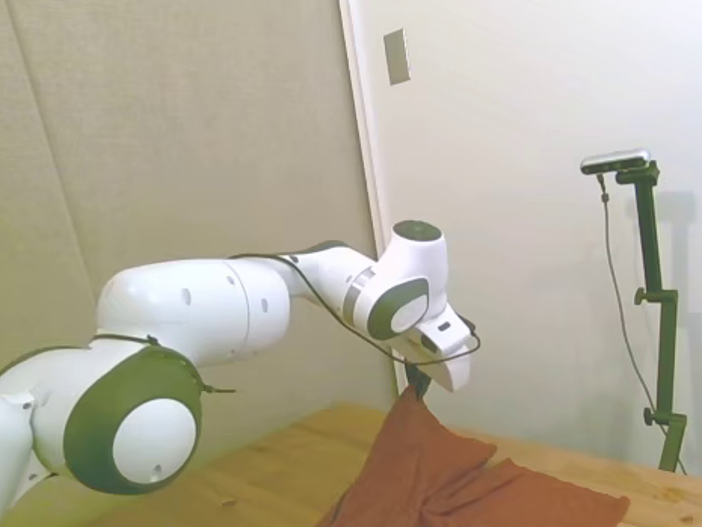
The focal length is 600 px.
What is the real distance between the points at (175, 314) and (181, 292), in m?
0.023
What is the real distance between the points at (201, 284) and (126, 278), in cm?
6.3
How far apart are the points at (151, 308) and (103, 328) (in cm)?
5.6
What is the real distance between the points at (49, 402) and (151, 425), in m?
0.091
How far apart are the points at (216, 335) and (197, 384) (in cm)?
5.3
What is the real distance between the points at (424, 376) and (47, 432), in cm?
61.4
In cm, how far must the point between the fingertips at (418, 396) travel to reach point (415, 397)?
1.5
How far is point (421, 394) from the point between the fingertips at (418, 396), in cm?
1.6
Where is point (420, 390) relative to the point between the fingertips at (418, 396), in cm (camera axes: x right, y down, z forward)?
0.3, -1.4, -3.3
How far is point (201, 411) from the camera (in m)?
0.505
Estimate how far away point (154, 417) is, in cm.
45.9
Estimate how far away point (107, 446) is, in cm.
44.0
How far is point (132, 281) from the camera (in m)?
0.524
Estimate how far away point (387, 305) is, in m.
0.777
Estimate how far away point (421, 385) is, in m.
1.021
